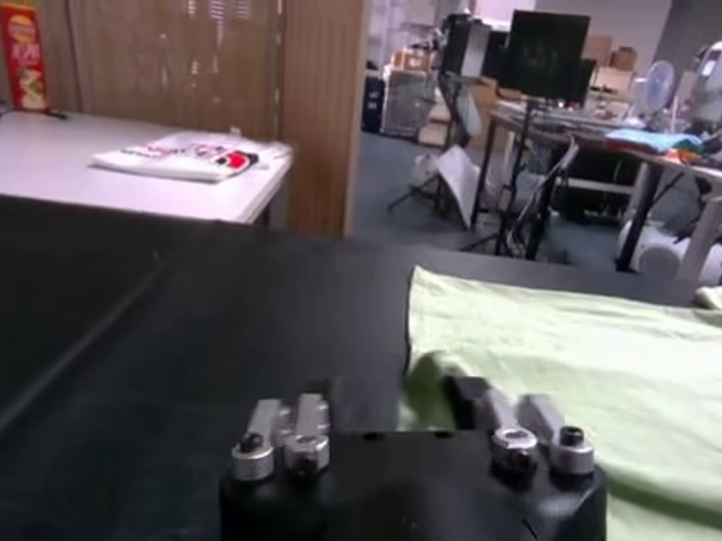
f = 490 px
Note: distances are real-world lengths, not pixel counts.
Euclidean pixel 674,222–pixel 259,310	320.2 cm
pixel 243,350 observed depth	35.5 cm
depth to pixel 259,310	40.7 cm
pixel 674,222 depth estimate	288.0 cm
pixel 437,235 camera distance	305.6 cm
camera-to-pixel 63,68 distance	119.2 cm
